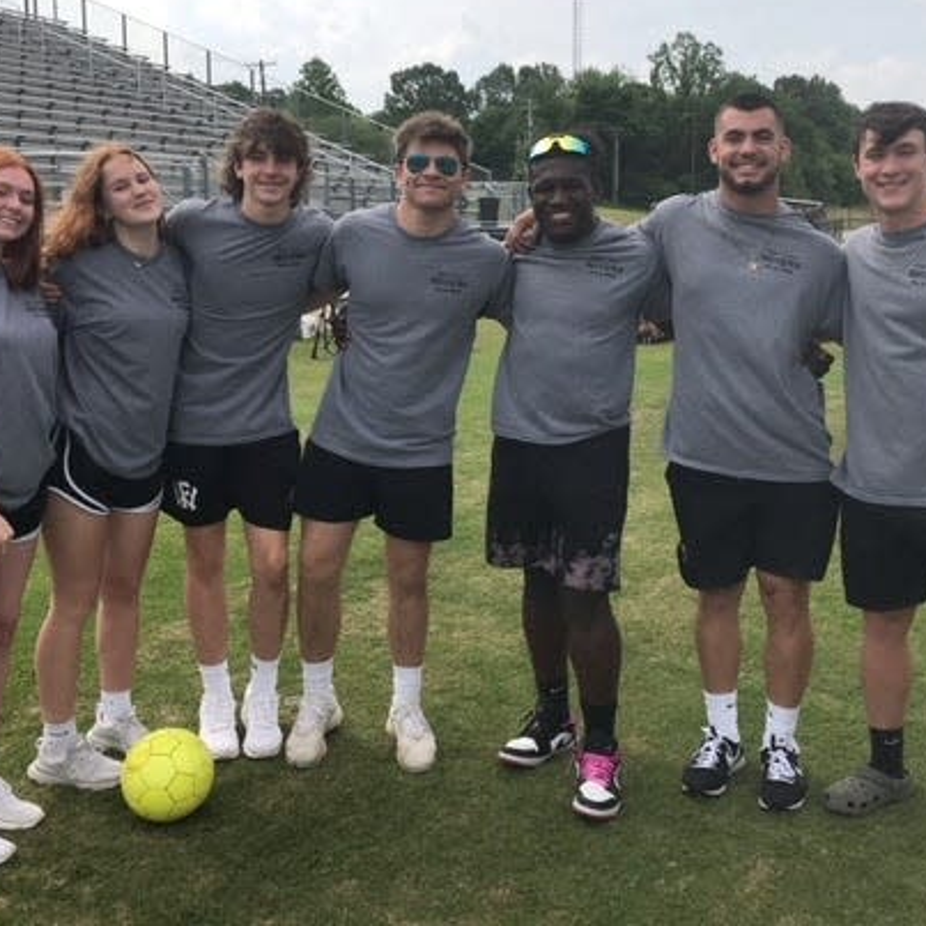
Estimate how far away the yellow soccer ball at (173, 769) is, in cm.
339.1
